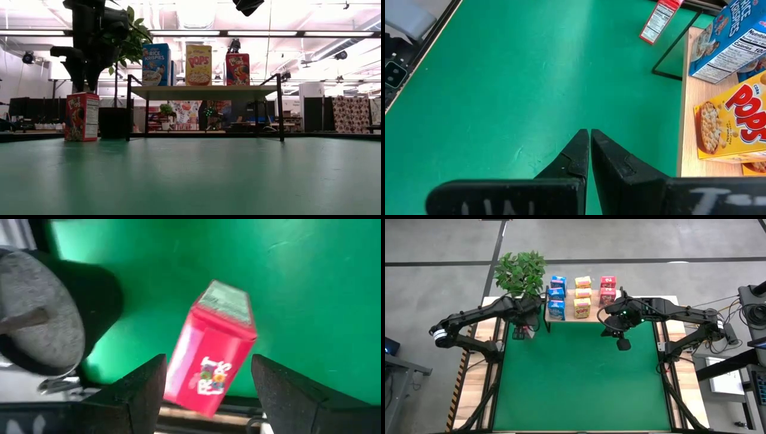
The gripper should point straight at the box near (204, 375). How far must it move in each in-plane direction? Aligning the claw with the box near (204, 375) in the gripper's own frame takes 2 mm to the left and 12 mm down.
